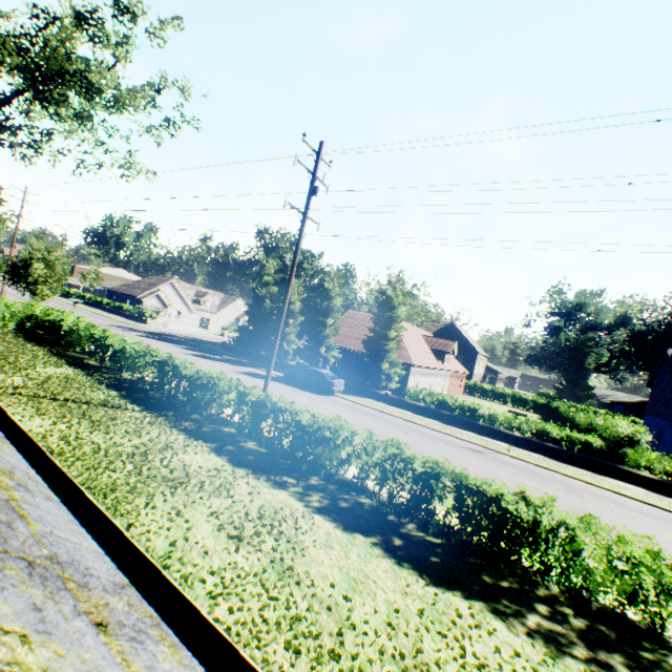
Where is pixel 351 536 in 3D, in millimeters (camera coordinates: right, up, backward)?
(349, -4579, -7691)

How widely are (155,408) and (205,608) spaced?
963 centimetres

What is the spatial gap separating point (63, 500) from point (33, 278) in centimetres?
3202

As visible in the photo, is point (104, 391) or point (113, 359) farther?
point (113, 359)

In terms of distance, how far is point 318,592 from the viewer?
5.80m

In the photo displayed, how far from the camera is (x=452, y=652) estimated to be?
5.21 metres

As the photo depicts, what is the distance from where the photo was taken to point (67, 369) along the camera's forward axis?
15758 millimetres

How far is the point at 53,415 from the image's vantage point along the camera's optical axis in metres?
10.5

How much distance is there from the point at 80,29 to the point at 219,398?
61.5ft

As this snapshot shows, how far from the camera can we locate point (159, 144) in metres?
25.2

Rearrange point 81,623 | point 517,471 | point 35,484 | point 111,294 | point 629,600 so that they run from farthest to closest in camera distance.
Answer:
point 111,294, point 517,471, point 629,600, point 35,484, point 81,623

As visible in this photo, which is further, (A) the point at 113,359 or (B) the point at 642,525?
(A) the point at 113,359

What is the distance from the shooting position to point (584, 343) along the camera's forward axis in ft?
249

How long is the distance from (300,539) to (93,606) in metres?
7.29

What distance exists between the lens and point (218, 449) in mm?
10477

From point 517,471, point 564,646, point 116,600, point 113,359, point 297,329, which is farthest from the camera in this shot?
point 297,329

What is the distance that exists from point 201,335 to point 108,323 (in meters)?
13.1

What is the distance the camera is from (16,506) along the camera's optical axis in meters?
1.00

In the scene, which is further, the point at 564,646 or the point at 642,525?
the point at 642,525

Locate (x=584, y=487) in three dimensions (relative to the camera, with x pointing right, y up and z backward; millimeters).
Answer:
(11825, -7225, -16000)

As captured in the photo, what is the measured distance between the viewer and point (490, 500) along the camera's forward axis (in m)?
7.77

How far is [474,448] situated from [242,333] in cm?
2642

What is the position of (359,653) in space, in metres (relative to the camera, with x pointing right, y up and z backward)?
(0.34, -4.55, -4.82)
